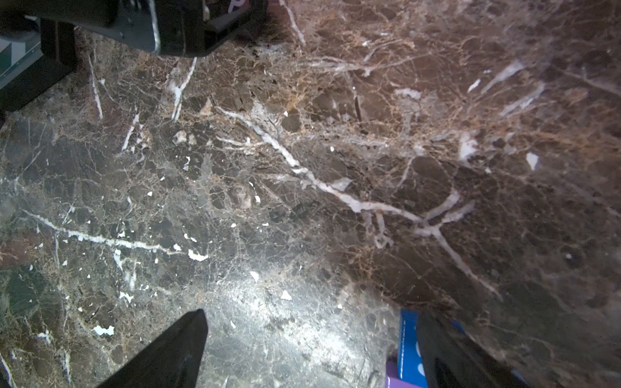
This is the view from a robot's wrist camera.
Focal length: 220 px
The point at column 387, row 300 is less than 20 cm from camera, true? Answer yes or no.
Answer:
yes
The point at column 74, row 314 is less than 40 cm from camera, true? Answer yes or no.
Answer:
yes
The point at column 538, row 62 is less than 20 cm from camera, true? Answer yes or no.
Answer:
yes
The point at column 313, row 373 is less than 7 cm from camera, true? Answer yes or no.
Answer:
no
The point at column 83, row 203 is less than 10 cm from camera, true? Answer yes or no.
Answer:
no
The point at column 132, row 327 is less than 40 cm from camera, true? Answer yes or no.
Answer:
yes
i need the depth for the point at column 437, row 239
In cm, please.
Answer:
Approximately 13.0 cm.
